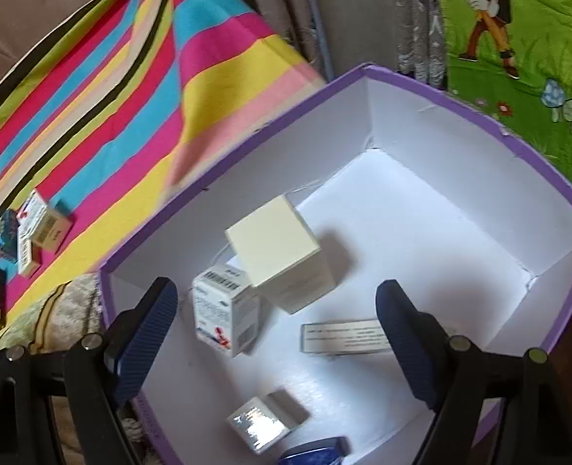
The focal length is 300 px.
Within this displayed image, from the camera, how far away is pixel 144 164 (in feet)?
0.841

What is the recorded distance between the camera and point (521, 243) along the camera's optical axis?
0.209 m

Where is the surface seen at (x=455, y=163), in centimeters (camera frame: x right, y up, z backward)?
(15.3, 5.8, -23.4)

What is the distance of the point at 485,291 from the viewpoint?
22.7 centimetres

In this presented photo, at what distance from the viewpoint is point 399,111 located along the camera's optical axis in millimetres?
246

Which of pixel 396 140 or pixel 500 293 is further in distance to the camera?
pixel 396 140

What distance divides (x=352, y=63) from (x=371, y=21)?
0.503ft

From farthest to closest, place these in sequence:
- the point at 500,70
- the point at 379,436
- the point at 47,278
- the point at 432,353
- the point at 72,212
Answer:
1. the point at 500,70
2. the point at 72,212
3. the point at 47,278
4. the point at 379,436
5. the point at 432,353

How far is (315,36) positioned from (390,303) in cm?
72.6

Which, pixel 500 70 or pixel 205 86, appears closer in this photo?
pixel 205 86

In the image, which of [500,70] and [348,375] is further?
[500,70]

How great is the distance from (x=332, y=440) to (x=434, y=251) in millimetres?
192

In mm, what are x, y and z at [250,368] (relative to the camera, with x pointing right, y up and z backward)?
(-31, -126, -256)

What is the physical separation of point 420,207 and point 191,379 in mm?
266

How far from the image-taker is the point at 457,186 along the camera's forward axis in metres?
0.249

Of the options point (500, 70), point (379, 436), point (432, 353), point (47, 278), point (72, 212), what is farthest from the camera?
point (500, 70)

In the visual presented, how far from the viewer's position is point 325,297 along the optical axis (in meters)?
0.269

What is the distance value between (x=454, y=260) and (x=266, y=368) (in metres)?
0.198

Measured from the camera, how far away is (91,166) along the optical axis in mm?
292

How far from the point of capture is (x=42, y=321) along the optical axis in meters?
0.163

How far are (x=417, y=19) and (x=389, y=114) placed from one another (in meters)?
0.732

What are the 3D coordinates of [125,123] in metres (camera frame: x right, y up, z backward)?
(-0.194, 0.127, -0.307)

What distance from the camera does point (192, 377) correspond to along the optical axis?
228mm
